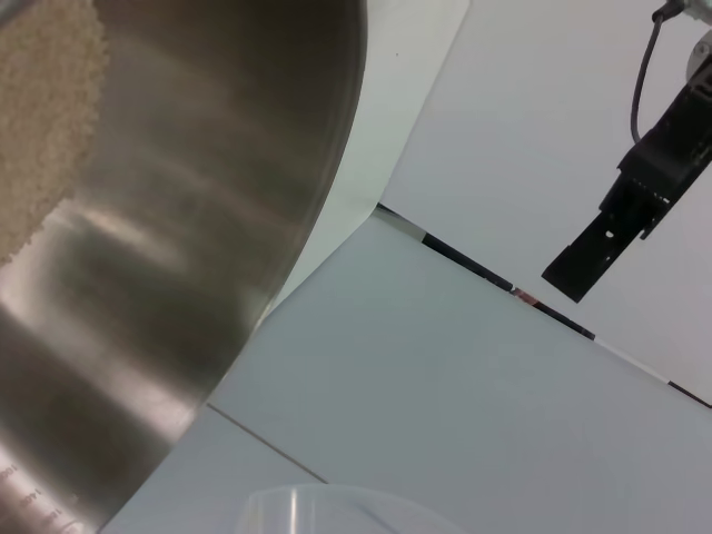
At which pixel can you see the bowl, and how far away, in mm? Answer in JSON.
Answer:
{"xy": [188, 223], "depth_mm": 282}

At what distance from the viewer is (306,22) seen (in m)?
0.22

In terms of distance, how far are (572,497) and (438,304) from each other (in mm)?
265

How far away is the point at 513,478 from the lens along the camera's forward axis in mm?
649

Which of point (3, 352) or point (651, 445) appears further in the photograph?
point (651, 445)

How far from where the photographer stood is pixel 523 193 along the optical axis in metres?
0.81

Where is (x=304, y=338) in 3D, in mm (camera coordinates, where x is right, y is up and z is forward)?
(-62, -73, 699)

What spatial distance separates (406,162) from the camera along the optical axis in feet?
2.85

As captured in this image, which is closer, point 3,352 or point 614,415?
point 3,352

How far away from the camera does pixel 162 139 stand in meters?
0.27

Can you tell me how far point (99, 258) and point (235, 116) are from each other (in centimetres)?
8.4

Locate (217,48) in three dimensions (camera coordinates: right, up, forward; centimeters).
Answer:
(-5.2, 7.9, 24.2)

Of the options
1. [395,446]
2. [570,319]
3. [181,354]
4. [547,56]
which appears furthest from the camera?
[570,319]

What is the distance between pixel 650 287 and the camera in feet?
2.60

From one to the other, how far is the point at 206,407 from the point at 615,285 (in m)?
0.50

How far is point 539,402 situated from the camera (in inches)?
29.27

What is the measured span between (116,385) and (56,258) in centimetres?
5.7

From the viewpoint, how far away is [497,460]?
0.66 meters
